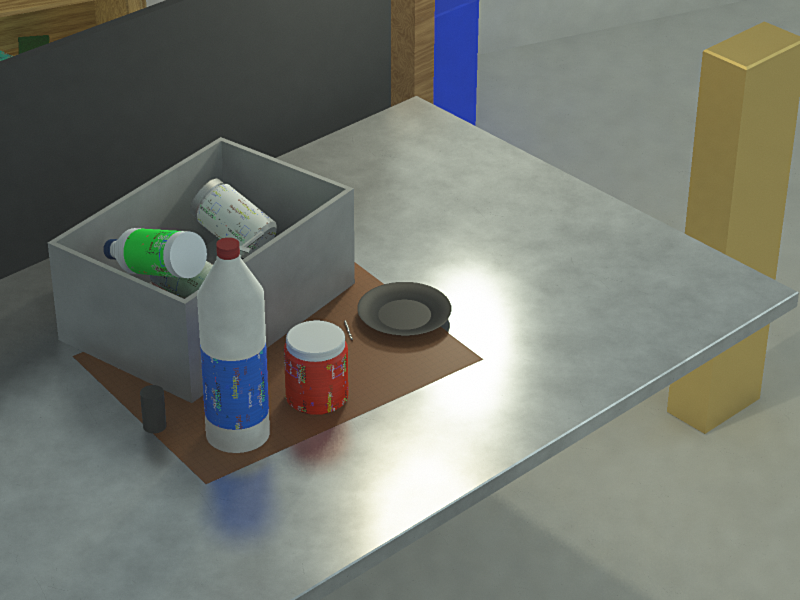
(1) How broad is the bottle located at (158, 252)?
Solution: about 0.06 m
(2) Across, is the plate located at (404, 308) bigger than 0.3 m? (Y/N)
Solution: N
